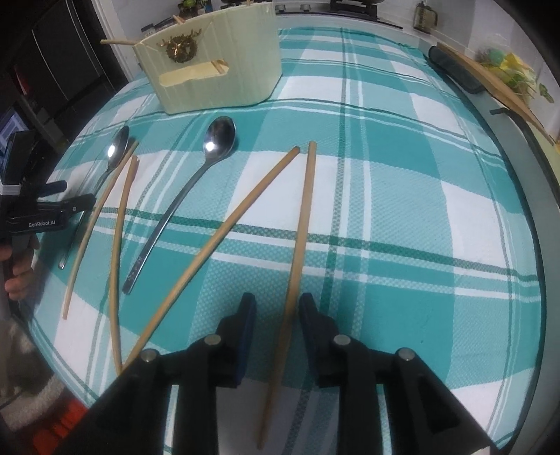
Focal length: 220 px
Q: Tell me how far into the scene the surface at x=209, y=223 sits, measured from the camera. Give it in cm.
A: ~15.3 centimetres.
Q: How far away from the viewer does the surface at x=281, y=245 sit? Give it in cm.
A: ~14.1 centimetres.
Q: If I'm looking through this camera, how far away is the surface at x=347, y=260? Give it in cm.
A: ~13.2 centimetres.
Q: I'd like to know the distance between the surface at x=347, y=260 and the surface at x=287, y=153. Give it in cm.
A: ~10.4 centimetres.
